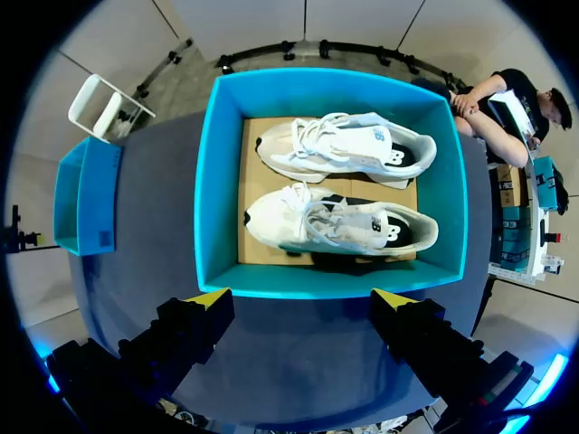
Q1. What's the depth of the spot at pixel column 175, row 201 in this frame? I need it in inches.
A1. 13.4in

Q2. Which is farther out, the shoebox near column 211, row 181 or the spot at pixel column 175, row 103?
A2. the spot at pixel column 175, row 103

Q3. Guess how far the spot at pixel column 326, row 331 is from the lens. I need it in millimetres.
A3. 344mm

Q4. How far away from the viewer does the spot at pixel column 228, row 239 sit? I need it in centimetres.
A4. 29.4cm

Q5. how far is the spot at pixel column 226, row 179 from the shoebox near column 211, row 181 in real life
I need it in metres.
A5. 0.053m

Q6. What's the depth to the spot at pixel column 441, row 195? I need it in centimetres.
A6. 26.2cm

